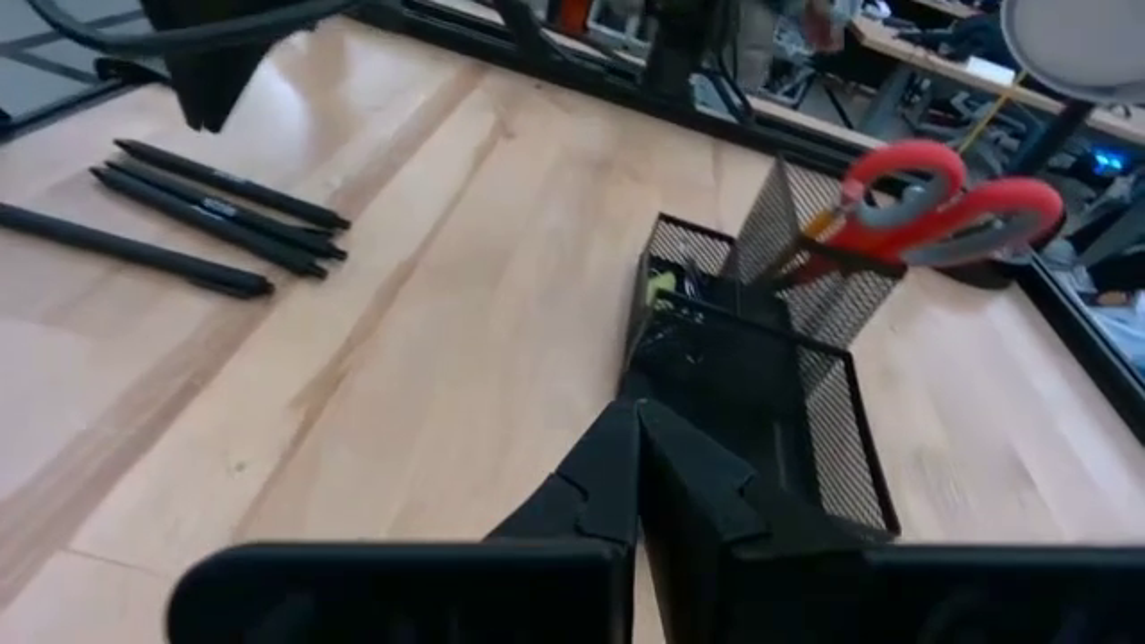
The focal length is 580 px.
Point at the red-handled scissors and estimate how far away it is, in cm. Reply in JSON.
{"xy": [897, 233], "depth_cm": 22.8}
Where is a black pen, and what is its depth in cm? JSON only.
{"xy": [120, 181], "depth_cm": 30.1}
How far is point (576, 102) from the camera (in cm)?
56.5
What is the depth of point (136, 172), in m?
0.308
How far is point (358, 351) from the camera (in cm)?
27.0
